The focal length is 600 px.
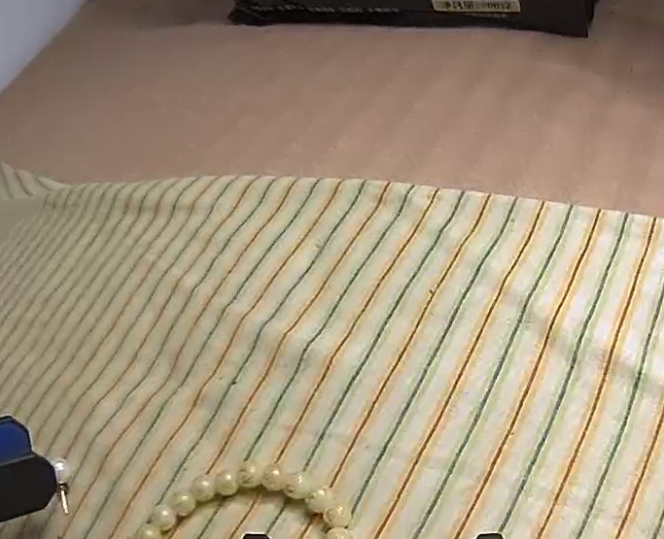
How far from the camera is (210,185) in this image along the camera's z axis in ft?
0.828

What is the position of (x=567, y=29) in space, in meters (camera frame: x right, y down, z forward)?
(0.116, -0.130, 0.276)

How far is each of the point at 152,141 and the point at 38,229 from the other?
0.241 ft

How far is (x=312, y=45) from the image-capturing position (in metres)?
0.325

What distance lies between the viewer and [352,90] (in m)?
0.281

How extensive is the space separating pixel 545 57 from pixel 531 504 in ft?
0.711

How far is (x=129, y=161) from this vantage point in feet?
0.966

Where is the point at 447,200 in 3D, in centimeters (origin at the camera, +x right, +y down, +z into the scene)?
(4.0, -2.5, 20.7)

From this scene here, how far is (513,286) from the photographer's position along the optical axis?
6.93 inches

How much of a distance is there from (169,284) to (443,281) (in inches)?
4.03

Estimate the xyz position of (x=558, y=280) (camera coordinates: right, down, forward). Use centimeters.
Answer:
(6.9, 0.2, 17.4)

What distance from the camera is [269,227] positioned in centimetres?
22.5

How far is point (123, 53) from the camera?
0.404 metres

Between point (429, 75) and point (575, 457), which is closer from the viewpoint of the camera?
point (575, 457)

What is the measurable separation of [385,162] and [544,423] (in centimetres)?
12.7

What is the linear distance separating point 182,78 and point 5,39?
249mm

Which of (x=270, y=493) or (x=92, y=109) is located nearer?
(x=270, y=493)

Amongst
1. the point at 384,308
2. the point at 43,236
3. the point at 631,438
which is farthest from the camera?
the point at 43,236

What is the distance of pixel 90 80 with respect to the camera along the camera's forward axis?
0.389 m

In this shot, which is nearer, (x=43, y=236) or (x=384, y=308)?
(x=384, y=308)

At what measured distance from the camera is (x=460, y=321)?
0.567 ft

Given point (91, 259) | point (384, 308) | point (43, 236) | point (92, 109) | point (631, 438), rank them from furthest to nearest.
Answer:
point (92, 109)
point (43, 236)
point (91, 259)
point (384, 308)
point (631, 438)

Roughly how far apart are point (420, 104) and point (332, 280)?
10.6 cm
